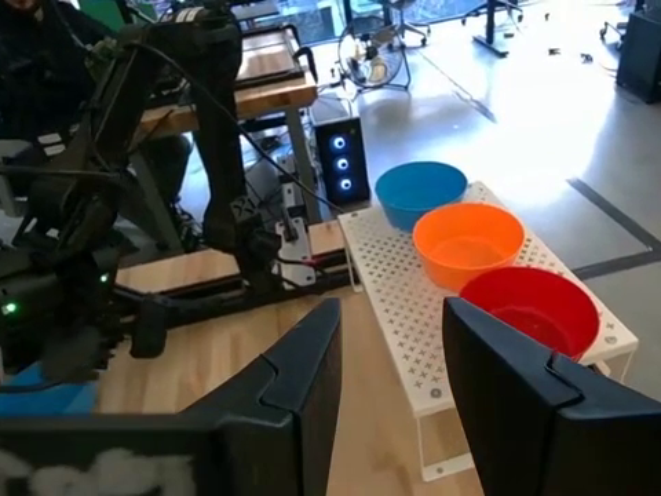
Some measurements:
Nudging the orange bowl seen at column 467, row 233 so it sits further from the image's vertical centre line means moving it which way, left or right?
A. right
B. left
A. right
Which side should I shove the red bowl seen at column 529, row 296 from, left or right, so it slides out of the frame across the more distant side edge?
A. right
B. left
A. right
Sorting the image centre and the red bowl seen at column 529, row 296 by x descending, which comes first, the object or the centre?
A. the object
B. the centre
A. the object
